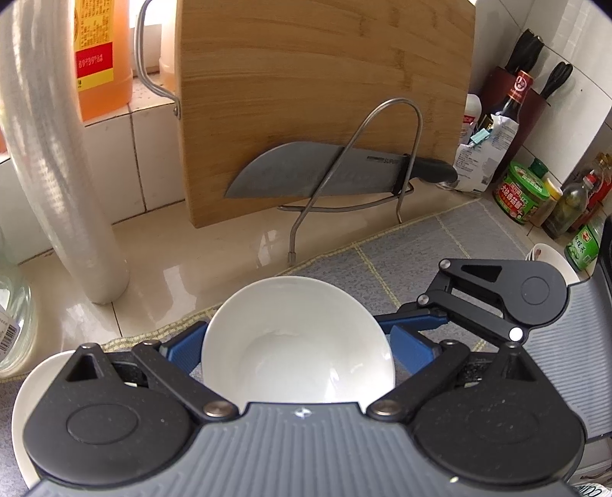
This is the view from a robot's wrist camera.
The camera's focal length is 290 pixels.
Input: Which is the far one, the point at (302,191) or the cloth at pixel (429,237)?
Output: cloth at pixel (429,237)
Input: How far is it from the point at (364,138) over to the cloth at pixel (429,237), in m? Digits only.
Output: 0.162
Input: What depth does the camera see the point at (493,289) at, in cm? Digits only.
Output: 13.4
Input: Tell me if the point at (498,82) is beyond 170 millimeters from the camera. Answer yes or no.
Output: Yes
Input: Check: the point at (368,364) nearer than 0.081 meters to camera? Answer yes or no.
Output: No
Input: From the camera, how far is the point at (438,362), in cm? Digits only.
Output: 8.0
